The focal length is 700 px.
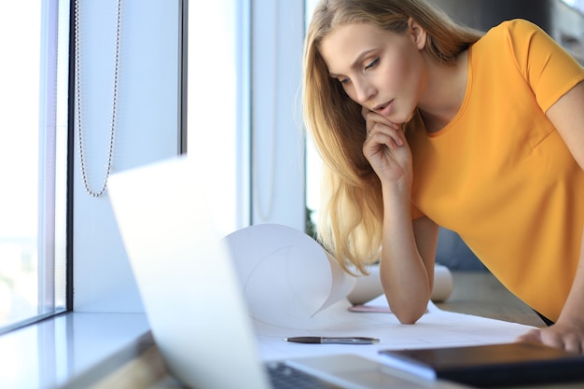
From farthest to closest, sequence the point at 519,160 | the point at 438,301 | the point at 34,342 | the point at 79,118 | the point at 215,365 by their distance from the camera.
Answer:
the point at 438,301, the point at 519,160, the point at 79,118, the point at 34,342, the point at 215,365

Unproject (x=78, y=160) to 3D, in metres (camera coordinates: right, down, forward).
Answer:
(-0.37, -0.06, 1.20)

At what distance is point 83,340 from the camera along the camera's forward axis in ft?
2.89

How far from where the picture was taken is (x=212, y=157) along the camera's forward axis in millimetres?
2398

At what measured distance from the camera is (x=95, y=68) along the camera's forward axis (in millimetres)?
1229

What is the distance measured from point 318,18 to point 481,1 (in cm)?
311

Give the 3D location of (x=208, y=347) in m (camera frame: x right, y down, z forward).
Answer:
(-0.07, 0.14, 0.62)

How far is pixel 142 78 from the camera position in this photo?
4.16 feet

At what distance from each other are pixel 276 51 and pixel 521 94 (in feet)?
6.56

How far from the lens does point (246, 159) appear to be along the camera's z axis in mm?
3240

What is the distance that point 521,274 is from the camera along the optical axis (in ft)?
5.03

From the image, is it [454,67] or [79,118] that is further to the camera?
[454,67]

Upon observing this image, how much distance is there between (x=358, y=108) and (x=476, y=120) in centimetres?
29

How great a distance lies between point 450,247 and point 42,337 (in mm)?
3640

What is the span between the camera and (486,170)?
57.3 inches

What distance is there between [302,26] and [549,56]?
210 cm

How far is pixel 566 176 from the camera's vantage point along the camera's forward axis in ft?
4.57

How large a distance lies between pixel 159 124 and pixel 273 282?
0.36 meters

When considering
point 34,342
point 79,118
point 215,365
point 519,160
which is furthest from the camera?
point 519,160

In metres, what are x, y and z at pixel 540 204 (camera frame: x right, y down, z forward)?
(0.51, 0.02, 1.43)

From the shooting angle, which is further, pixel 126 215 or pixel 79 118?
pixel 79 118

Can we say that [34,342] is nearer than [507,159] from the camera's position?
Yes

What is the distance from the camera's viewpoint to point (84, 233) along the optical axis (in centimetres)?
121
